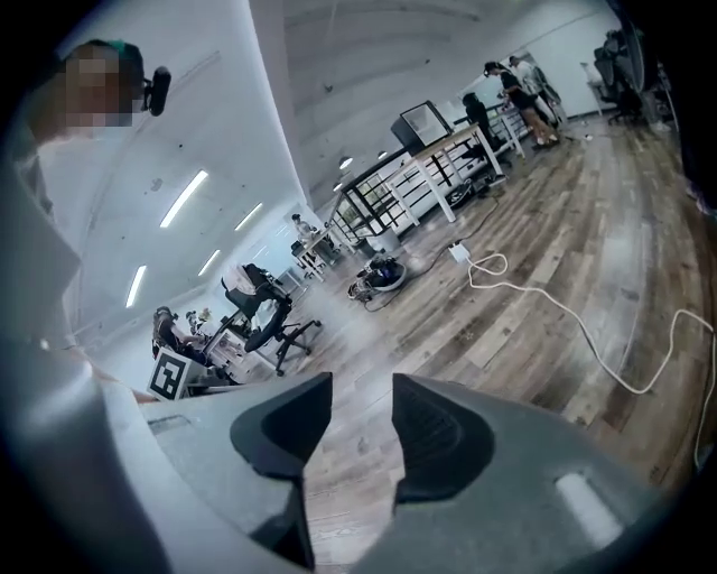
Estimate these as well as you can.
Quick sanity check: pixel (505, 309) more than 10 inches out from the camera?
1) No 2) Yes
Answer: 2) Yes
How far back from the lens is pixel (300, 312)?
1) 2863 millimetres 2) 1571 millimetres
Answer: 1) 2863 millimetres
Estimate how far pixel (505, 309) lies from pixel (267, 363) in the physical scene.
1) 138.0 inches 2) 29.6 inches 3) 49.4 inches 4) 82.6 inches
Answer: 4) 82.6 inches
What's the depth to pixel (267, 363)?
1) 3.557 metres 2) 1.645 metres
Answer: 2) 1.645 metres
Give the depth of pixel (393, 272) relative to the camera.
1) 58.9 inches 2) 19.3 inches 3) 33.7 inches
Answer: 1) 58.9 inches
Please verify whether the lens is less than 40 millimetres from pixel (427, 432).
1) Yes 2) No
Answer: 2) No
